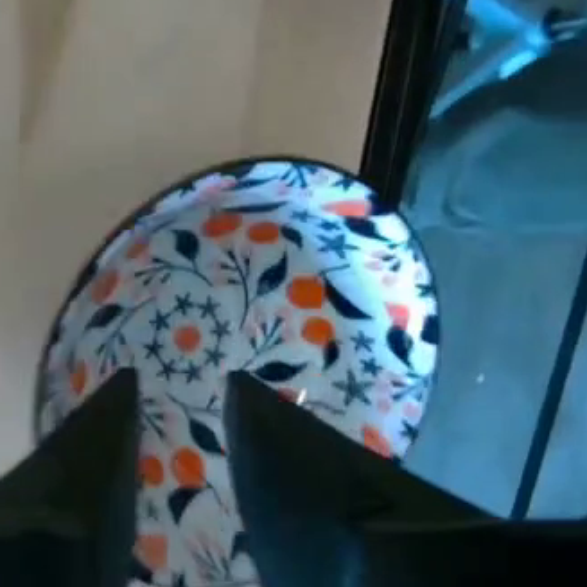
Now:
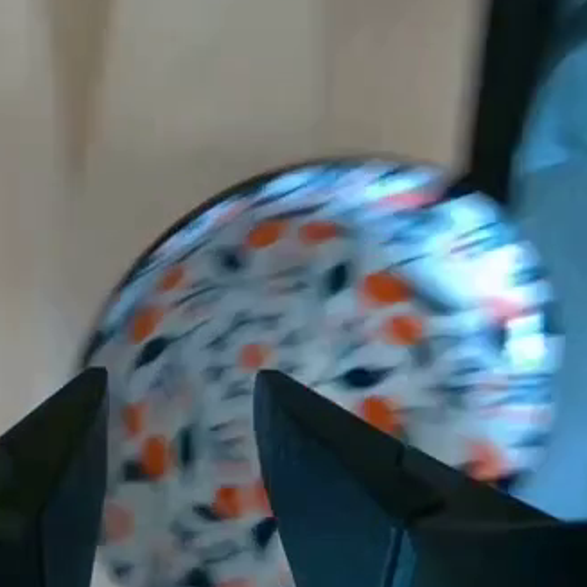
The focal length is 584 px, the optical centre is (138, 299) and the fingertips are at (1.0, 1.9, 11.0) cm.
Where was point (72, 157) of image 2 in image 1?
[18, 137]
